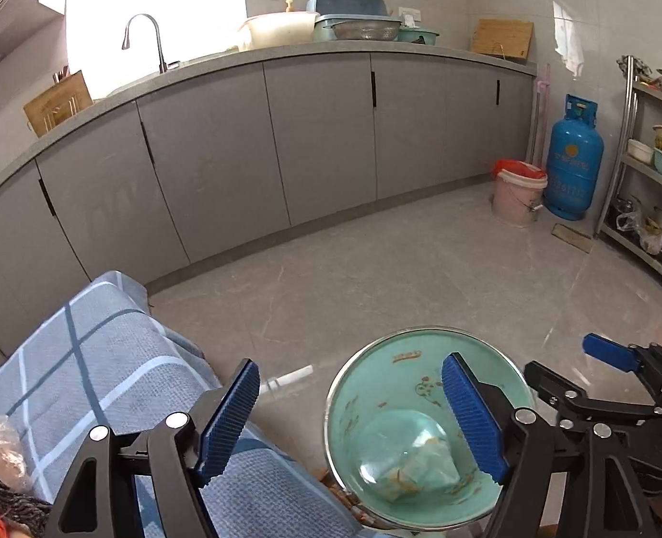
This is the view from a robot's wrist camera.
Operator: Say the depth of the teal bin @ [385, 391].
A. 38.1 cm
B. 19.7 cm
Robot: A.
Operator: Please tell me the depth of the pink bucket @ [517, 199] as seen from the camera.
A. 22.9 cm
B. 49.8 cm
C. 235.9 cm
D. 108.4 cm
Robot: D.
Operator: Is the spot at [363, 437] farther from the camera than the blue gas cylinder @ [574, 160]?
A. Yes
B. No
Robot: B.
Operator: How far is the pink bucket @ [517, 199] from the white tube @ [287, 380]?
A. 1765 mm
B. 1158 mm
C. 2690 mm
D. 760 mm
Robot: B.
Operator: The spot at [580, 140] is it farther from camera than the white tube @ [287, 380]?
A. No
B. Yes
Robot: B.
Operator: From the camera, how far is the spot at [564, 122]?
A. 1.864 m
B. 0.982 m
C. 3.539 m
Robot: B.
